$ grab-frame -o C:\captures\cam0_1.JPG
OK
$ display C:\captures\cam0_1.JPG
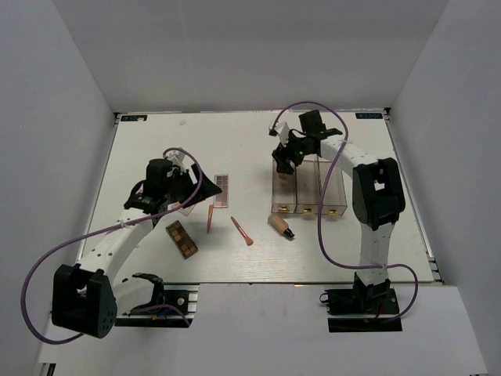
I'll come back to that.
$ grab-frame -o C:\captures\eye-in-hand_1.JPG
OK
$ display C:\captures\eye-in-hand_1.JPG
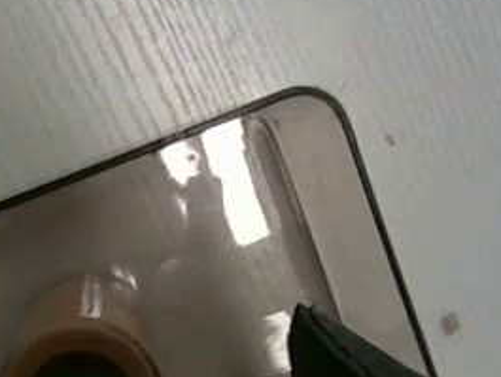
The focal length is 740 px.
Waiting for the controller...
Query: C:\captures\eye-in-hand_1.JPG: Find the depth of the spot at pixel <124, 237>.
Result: I'd say 20.2 centimetres.
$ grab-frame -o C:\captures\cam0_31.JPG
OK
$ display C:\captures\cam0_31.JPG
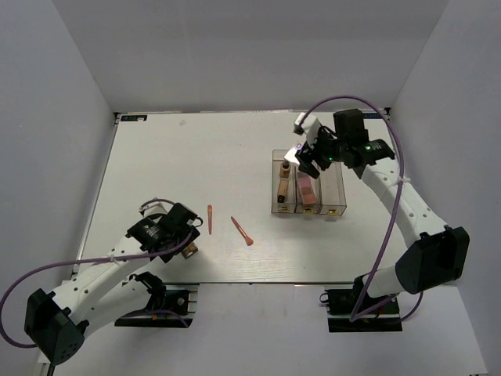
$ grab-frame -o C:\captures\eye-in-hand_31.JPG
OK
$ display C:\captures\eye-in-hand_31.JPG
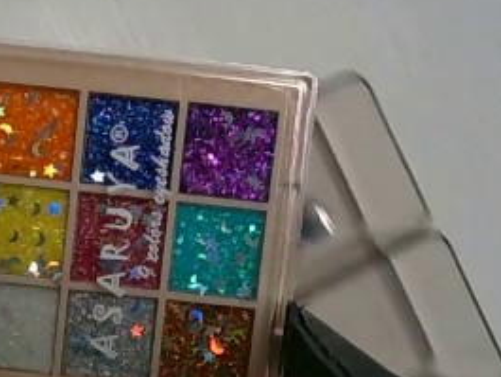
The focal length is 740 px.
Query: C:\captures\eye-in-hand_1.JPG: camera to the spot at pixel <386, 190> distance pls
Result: Somewhere near 21.5 centimetres.
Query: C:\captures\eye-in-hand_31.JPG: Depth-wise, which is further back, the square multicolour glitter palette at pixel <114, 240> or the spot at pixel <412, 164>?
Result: The spot at pixel <412, 164> lies farther out.
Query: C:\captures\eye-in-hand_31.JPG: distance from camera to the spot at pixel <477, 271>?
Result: 42.0 centimetres.
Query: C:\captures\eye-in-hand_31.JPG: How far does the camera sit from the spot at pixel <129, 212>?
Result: It's roughly 14.3 centimetres from the lens.
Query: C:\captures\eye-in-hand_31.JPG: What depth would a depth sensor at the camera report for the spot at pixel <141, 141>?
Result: That's 14.4 centimetres.
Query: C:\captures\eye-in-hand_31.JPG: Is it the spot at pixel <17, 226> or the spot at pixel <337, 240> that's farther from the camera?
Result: My answer is the spot at pixel <337, 240>.
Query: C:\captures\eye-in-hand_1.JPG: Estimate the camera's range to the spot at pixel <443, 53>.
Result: I'd say 21.6 centimetres.
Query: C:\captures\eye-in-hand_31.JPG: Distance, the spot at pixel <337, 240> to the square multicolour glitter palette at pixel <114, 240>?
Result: Close to 26.4 centimetres.
